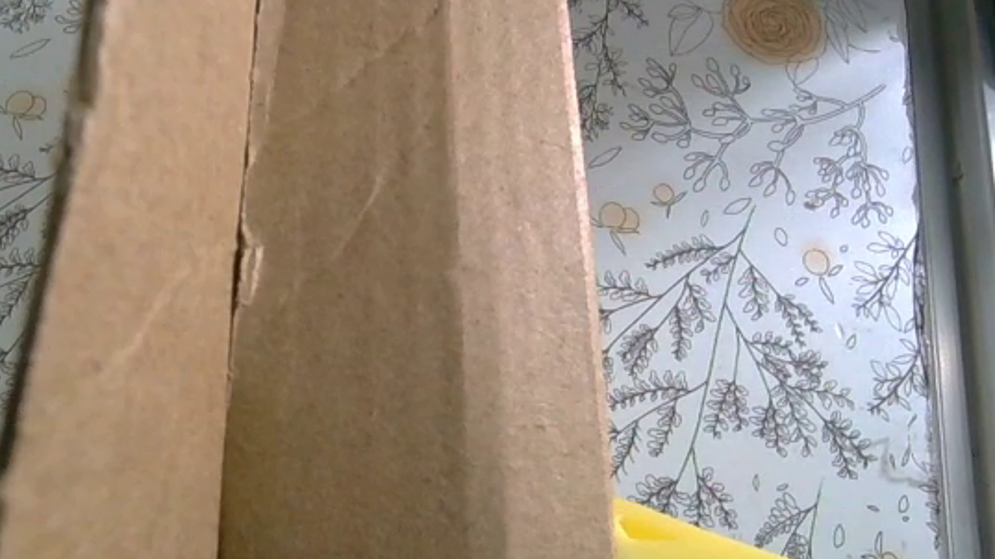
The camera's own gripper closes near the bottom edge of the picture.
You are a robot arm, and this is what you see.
the cardboard @ x=412, y=493 alignment move from the tool axis:
1 mm left, then 23 mm up
